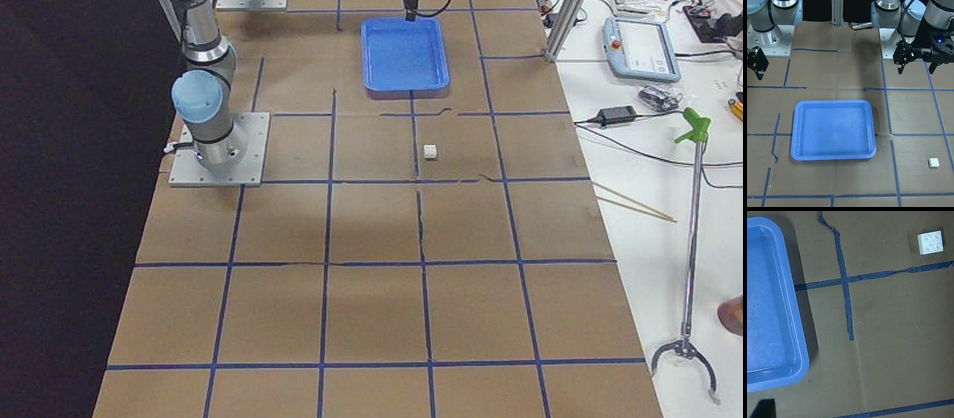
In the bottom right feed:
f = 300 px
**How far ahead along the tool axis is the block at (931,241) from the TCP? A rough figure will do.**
roughly 32 centimetres

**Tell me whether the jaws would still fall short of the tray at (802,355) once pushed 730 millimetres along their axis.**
no

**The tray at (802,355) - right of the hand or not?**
no

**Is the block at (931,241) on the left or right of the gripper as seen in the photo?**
right

